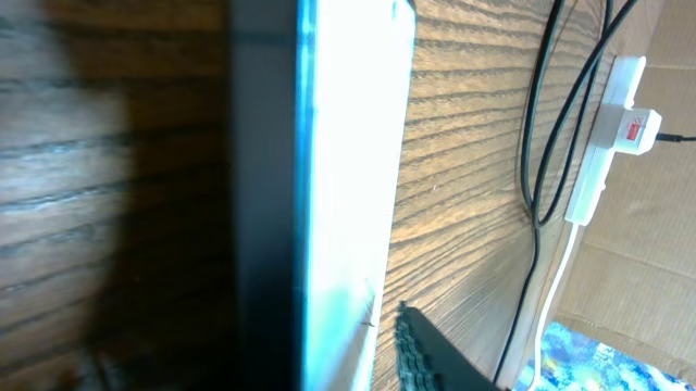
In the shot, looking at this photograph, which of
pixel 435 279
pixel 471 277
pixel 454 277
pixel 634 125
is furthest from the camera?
pixel 634 125

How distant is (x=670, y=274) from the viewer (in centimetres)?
71.8

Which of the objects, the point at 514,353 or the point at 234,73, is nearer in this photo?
the point at 234,73

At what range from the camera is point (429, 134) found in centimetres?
12.5

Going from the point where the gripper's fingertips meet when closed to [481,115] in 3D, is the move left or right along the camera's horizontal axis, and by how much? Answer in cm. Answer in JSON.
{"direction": "right", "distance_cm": 5.9}

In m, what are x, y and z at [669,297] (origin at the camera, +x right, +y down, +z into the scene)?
(0.664, 0.209, 0.726)

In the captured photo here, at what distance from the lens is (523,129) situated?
21.1cm

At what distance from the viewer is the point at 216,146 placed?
0.218ft

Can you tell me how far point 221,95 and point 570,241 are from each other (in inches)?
21.27

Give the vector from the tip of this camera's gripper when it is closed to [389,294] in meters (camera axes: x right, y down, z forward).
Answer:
(0.017, 0.005, 0.044)

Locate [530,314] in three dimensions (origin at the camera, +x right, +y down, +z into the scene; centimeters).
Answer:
(24.3, 15.9, 47.2)

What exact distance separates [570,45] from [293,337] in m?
0.264

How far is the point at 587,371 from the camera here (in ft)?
2.795

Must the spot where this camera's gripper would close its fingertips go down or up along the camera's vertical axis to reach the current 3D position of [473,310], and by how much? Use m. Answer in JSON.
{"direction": "down", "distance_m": 0.045}

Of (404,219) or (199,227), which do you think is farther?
(404,219)

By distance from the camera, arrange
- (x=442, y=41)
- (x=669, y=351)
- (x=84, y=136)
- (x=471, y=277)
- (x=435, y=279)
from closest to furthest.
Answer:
1. (x=84, y=136)
2. (x=442, y=41)
3. (x=435, y=279)
4. (x=471, y=277)
5. (x=669, y=351)

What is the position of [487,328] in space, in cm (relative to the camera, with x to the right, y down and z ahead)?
(11.8, 11.3, 29.9)

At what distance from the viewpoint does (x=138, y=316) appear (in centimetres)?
6.4

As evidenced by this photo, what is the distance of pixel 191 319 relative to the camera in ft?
0.239

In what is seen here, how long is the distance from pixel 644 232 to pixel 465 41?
850 millimetres

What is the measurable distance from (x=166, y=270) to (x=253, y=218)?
0.061 ft

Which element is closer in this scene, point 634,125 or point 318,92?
point 318,92

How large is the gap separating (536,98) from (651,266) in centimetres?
78.5

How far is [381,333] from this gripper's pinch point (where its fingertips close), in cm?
5.4

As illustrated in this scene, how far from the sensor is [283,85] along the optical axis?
65 mm

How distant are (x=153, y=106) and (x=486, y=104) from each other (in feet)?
0.458

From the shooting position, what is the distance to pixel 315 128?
6.6cm
